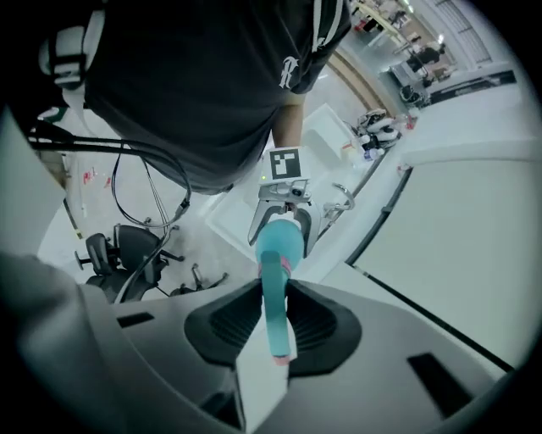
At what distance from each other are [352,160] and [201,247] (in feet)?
5.62

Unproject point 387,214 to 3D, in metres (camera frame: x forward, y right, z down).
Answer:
(1.302, 1.438, -0.047)

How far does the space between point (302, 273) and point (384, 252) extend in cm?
88.7

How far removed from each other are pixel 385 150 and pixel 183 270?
11.844 ft

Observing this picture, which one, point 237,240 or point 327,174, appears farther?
point 327,174

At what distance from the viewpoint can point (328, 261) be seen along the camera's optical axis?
1.35 metres

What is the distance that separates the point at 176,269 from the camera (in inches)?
53.72

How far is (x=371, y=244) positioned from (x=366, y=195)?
674 millimetres

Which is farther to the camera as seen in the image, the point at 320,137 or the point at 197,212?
the point at 197,212

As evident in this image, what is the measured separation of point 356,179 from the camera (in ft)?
2.46

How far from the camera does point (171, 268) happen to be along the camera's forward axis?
1350 millimetres

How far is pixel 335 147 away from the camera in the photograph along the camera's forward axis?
71.4 centimetres

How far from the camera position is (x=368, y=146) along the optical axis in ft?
5.26

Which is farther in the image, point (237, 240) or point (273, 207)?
point (237, 240)

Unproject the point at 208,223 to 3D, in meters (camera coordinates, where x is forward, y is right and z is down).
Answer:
(0.611, -0.334, 0.029)

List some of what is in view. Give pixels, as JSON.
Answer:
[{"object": "black shirt", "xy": [196, 86]}]

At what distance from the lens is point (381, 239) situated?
1.08 meters

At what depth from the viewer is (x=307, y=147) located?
78.9 cm
